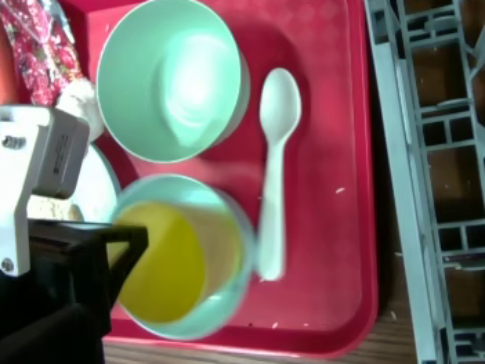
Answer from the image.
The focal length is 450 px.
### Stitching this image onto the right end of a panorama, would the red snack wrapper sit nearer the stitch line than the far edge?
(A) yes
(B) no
A

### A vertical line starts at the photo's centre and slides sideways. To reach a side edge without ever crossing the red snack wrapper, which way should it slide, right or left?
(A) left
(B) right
B

